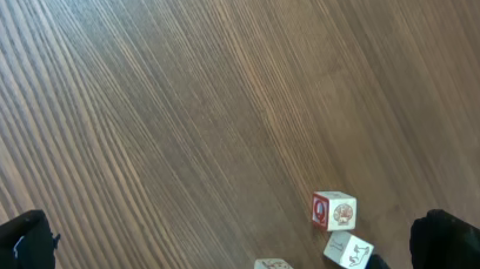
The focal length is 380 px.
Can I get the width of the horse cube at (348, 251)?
Probably around 28 mm.

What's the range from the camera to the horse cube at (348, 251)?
The camera is 355 mm from the horse cube at (348, 251).

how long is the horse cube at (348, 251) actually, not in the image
Maybe 40 mm.

